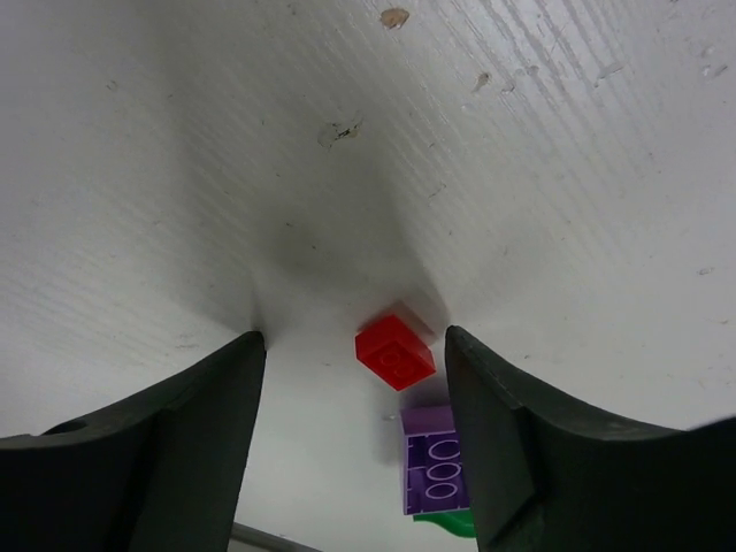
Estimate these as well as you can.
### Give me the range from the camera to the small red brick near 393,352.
About 14.4 cm.

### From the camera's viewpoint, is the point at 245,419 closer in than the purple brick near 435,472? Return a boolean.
True

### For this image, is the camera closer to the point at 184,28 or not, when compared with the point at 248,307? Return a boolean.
True

